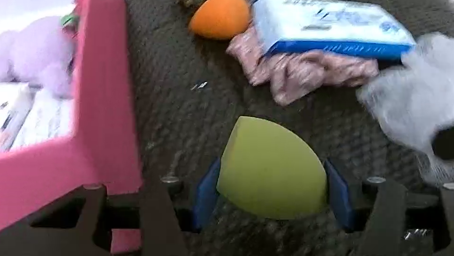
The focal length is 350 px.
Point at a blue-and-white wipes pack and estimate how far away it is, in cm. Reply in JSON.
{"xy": [331, 22], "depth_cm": 26.0}
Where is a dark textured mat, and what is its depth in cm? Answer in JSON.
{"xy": [189, 92], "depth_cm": 26.2}
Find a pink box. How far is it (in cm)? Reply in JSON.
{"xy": [4, 168], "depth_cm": 9.4}
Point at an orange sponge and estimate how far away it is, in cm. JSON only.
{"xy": [220, 16], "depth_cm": 28.2}
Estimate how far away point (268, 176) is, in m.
0.133
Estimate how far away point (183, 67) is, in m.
0.282
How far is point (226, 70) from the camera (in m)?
0.280
